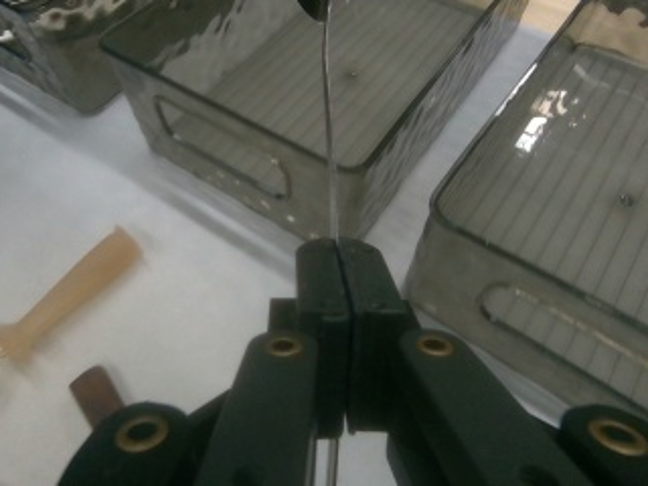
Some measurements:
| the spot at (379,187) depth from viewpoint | 21.3 centimetres. |
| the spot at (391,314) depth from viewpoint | 7.9 centimetres. |
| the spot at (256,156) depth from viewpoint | 22.5 centimetres. |
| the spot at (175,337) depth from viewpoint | 21.6 centimetres. |
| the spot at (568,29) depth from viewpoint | 23.9 centimetres. |
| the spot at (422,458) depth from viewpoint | 6.4 centimetres. |
